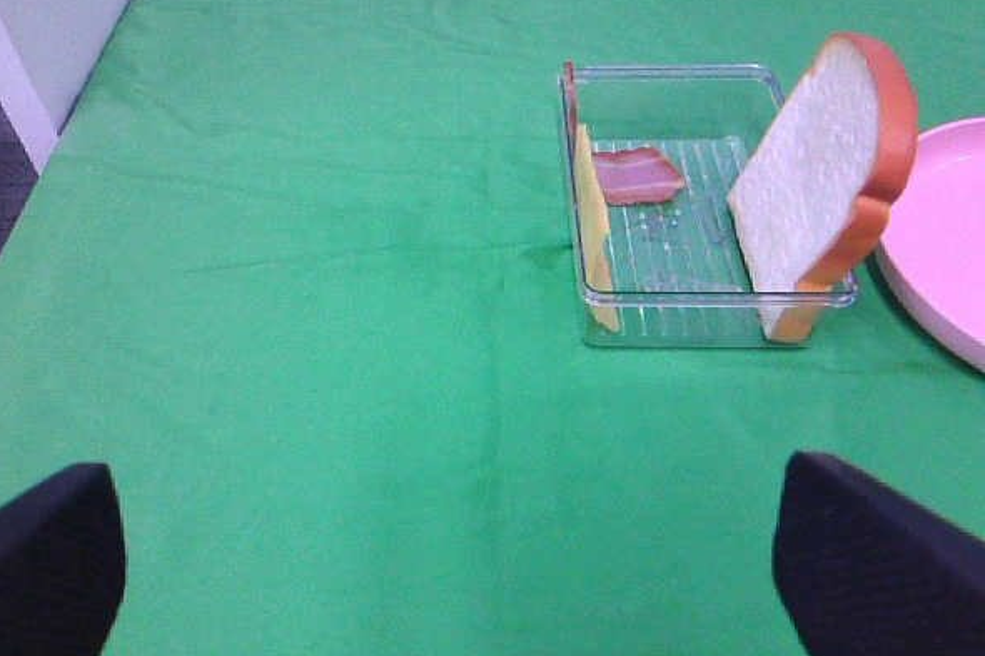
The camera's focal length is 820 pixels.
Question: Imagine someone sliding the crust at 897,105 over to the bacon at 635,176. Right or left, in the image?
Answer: left

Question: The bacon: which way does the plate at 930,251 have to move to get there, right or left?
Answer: left

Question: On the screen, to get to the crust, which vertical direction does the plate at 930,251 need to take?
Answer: up

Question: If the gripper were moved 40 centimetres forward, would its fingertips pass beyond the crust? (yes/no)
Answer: yes

